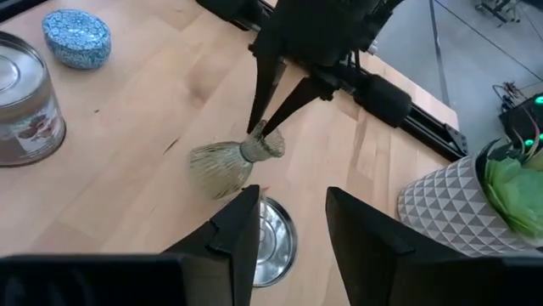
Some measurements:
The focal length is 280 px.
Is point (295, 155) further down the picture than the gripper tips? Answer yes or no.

No.

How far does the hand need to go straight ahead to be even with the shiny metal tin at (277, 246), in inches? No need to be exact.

The gripper's remaining advance to be level with the shiny metal tin at (277, 246) is 3 inches.

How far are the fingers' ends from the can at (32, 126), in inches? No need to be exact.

The gap between the jaw tips and the can at (32, 126) is about 9 inches.

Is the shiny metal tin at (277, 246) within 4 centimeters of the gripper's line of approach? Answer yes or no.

no

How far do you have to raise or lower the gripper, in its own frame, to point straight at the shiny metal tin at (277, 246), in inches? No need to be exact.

In the tool frame, the vertical correction needed to align with the shiny metal tin at (277, 246) is 4 inches down.

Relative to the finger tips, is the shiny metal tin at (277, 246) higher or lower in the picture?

The shiny metal tin at (277, 246) is lower in the picture.

